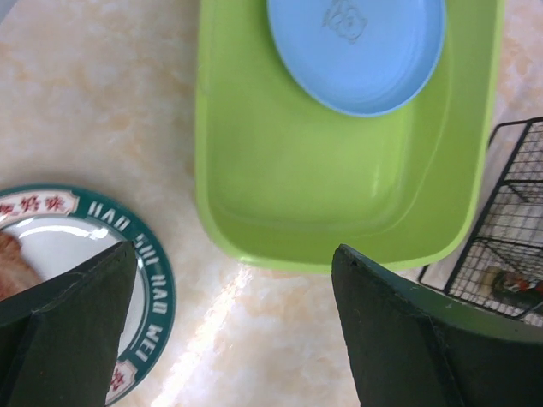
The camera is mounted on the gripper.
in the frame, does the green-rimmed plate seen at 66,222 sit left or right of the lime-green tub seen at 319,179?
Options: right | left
left
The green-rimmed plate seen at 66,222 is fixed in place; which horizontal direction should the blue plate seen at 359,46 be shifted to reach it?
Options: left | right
left
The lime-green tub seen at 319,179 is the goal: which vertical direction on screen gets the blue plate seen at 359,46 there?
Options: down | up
down
